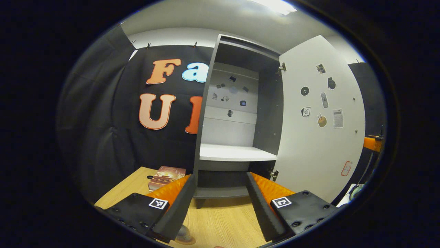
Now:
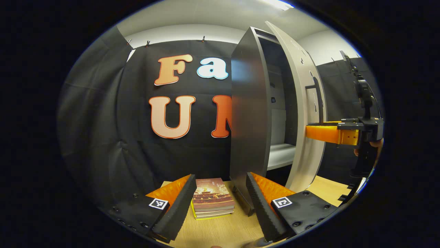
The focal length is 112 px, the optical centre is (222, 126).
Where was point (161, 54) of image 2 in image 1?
[157, 57]
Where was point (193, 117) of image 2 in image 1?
[172, 113]
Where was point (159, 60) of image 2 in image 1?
[154, 62]
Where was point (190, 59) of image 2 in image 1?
[179, 63]
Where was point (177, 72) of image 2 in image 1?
[166, 74]
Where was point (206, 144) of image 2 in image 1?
[179, 137]
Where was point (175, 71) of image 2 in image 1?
[164, 73]
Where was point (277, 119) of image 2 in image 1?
[245, 121]
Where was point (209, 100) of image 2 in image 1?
[187, 100]
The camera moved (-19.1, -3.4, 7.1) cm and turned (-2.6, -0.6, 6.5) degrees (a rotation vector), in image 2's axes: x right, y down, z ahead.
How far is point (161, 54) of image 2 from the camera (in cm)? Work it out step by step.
Match in image 1: (157, 57)
Lens distortion: too large to triangulate
Depth ≈ 60.2 cm
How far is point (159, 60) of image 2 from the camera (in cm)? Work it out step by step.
Match in image 1: (154, 62)
Lens distortion: too large to triangulate
Depth ≈ 60.4 cm
